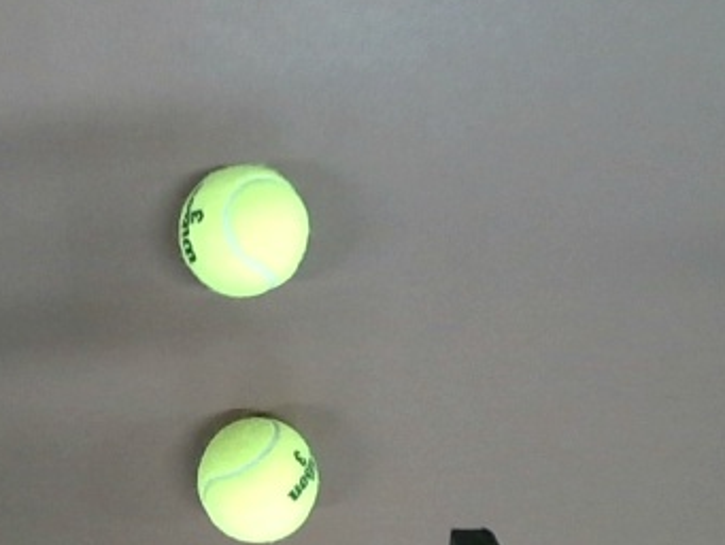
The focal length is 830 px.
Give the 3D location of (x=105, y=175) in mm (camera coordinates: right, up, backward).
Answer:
(-143, 54, -444)

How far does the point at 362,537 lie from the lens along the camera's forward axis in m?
0.524

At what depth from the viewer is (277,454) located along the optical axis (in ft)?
1.470

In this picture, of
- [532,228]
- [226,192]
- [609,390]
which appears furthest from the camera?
[609,390]

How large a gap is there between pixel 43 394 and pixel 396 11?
0.298 m

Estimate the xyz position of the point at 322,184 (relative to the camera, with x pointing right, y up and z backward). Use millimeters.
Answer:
(-24, 50, -466)

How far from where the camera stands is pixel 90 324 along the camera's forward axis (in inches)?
18.24

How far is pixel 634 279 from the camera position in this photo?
509mm

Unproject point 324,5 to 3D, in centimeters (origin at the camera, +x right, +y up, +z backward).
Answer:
(-2.1, 14.4, -44.2)

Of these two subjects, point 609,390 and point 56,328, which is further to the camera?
point 609,390

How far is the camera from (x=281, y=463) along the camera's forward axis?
17.59 inches

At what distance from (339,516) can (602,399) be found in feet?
0.580

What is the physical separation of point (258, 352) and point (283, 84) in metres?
0.156

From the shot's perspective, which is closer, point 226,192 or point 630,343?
point 226,192

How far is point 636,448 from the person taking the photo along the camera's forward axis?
537 mm

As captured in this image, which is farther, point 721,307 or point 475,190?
point 721,307

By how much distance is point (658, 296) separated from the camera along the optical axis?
0.514 metres

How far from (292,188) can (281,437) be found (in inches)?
5.47

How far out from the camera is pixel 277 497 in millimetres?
443

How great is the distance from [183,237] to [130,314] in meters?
0.077

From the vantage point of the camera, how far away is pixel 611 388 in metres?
0.524

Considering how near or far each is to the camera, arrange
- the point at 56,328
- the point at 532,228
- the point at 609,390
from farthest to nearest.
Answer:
the point at 609,390, the point at 532,228, the point at 56,328

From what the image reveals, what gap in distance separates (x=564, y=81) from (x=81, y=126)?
0.270 meters
